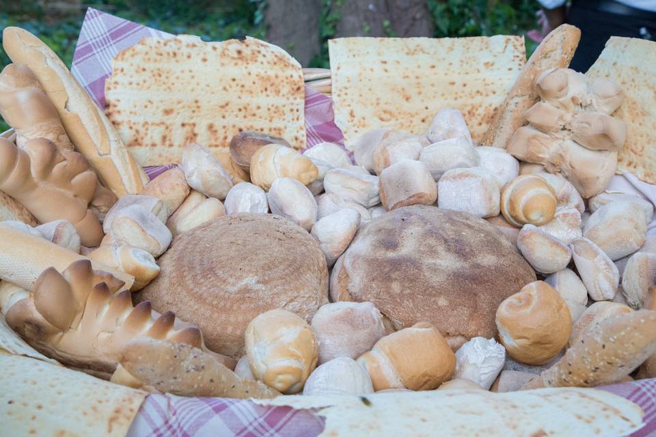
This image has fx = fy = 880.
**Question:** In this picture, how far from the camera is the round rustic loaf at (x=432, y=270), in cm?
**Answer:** 102.4

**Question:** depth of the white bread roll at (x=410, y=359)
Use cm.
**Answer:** 92.0

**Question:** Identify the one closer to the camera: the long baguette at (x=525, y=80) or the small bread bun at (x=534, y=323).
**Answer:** small bread bun

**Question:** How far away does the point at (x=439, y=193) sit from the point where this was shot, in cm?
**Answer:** 117.1

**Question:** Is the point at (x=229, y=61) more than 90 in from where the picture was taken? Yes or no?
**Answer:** no

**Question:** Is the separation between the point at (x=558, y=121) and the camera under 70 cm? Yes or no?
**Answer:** no

